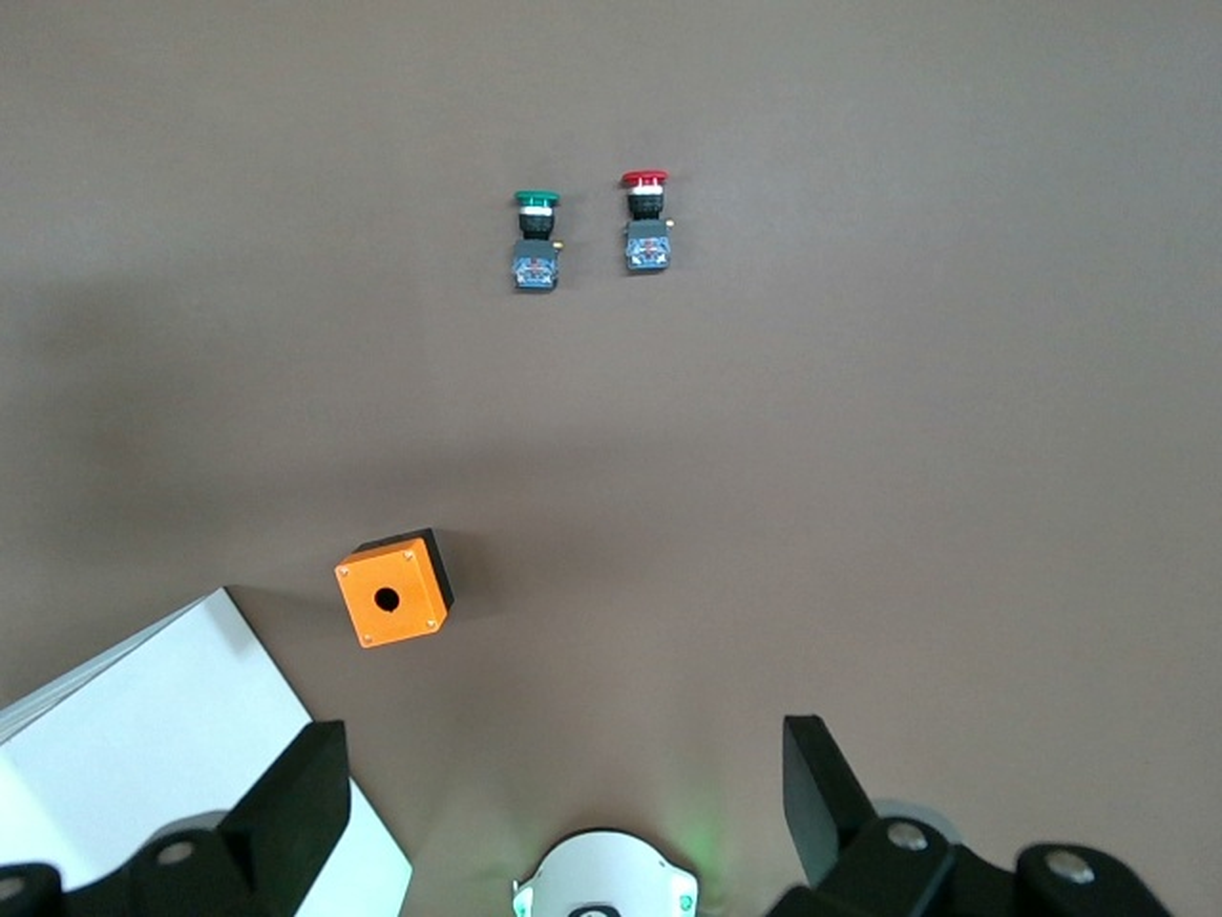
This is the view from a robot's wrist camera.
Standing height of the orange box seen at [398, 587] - 2.5 inches
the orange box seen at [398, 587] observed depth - 25.0 inches
